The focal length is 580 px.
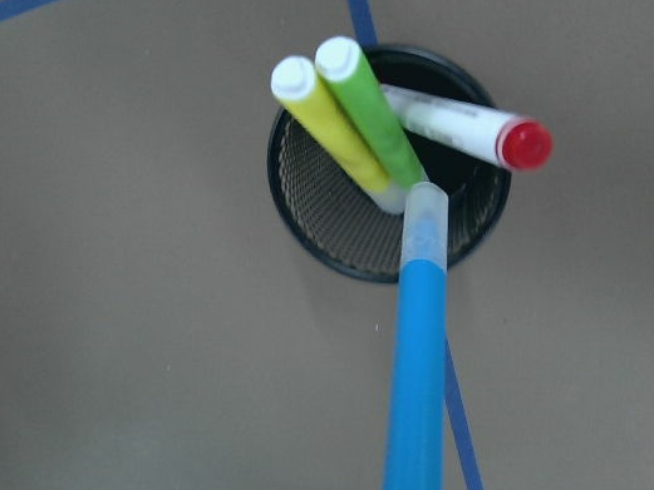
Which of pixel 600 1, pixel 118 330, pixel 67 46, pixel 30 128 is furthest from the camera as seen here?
pixel 118 330

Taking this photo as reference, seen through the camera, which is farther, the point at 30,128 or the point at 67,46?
the point at 30,128

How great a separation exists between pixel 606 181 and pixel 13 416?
0.428m

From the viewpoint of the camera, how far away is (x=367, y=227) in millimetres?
267

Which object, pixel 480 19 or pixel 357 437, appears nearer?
pixel 480 19

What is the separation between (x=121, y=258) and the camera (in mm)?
364

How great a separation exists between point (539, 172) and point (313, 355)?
169mm

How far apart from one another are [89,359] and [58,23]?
8.33 inches

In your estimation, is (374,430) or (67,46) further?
(374,430)

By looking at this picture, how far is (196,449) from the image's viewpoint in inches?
15.82

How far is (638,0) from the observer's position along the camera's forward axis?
25.5 centimetres

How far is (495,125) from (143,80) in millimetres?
221

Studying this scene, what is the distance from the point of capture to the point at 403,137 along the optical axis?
228 mm

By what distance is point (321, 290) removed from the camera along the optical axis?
339mm

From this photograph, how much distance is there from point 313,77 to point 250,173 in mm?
148

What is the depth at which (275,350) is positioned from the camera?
0.360 metres

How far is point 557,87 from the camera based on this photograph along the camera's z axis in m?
0.275

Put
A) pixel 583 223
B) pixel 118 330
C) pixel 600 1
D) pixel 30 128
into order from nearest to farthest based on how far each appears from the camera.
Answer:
pixel 600 1 → pixel 583 223 → pixel 30 128 → pixel 118 330

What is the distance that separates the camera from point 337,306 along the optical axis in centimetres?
34.0

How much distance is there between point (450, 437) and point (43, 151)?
299mm

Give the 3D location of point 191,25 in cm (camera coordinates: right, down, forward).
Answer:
(-7.0, -11.4, 30.7)

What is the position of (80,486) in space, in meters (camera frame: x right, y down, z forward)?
(-0.185, 0.182, 0.440)

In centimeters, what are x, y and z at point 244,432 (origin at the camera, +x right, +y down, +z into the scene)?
(-5.5, 12.6, 38.8)
